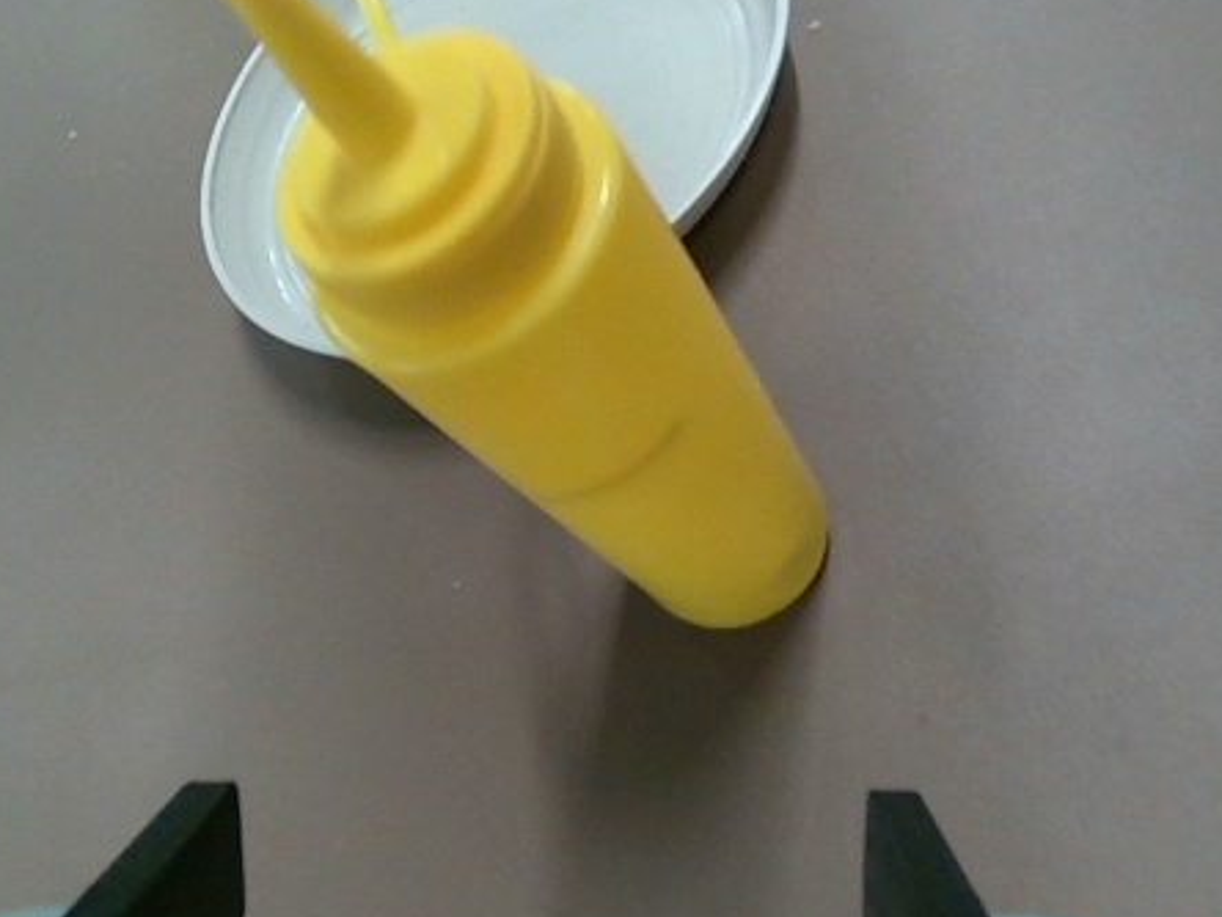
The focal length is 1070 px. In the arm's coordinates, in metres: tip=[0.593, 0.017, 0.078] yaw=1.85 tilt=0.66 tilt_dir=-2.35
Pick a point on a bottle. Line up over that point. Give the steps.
Bottle: pixel (573, 381)
Where the gripper would land: (712, 846)
Offset right in the image ≈ 0.021 m (as if seen from straight overhead; perspective puts the point's pixel left of the landing spot)
Offset up in the image ≈ 0.049 m
Image right, in the arm's axes = (cos(yaw), sin(yaw)) = (cos(1.85), sin(1.85)) = (-0.276, 0.961)
Image up, in the arm's axes = (-sin(yaw), cos(yaw)) = (-0.961, -0.276)
Move = offset right · image right + offset up · image up = 0.021 · (-0.276, 0.961) + 0.049 · (-0.961, -0.276) = (-0.053, 0.007) m
Goal = tip + move = (0.593, 0.017) + (-0.053, 0.007) = (0.540, 0.024) m
Length of the move = √((-0.053)² + 0.007²) = 0.053 m
Lined up before the move (within 0.02 m)? 0.053 ≥ 0.02, so no
